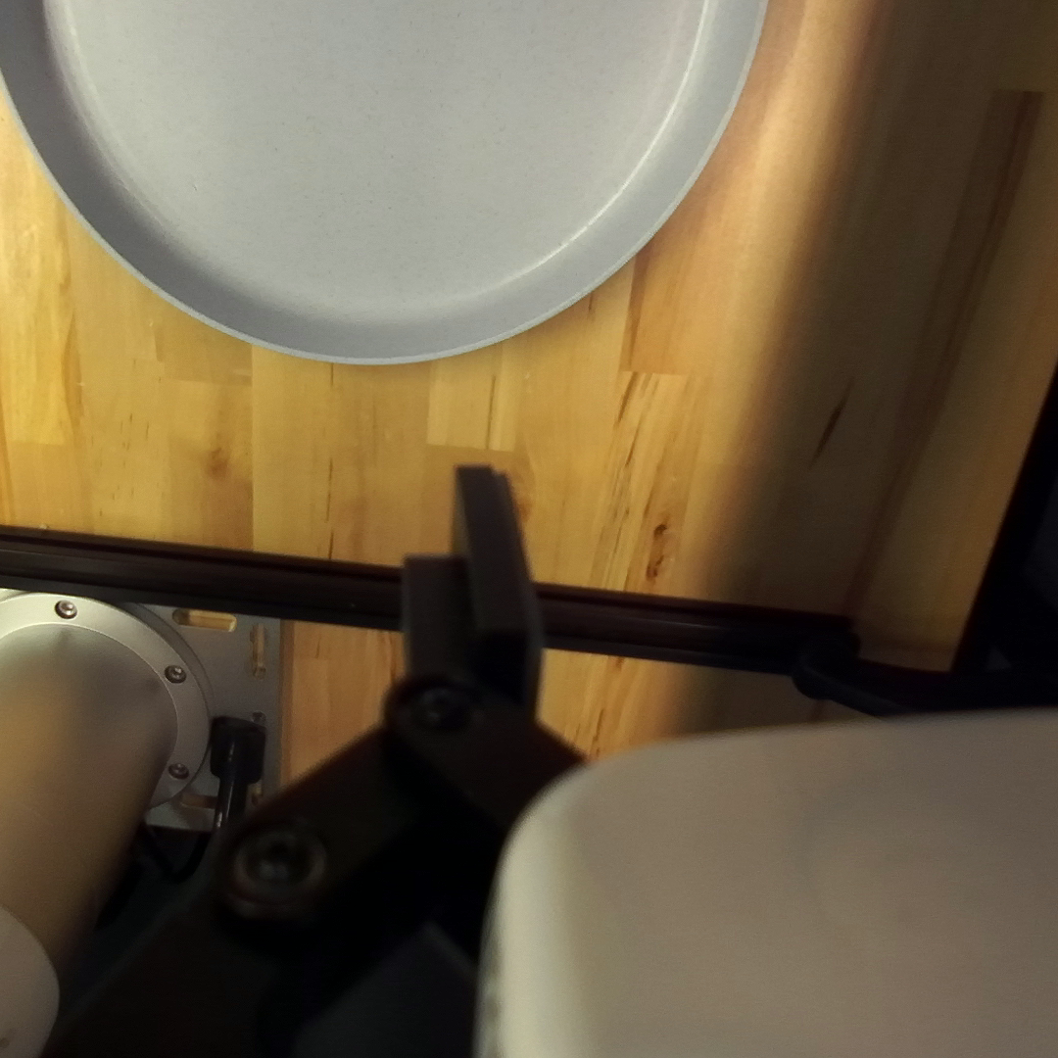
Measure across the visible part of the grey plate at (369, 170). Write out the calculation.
Real size ≈ 21.5 cm
Opposite edges: (56, 181), (692, 181)
Size in the image = 692 - 56 = 636 px
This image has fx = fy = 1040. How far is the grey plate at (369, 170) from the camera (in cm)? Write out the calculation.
Depth = focal length · real size / size in the image = 1040 · 21.5 / 636 = 35.2 cm
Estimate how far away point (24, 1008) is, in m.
0.326
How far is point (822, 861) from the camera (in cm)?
6.9
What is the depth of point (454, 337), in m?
0.373
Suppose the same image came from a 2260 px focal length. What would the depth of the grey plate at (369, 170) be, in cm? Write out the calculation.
Depth = focal length · real size / size in the image = 2260 · 21.5 / 636 = 76.4 cm
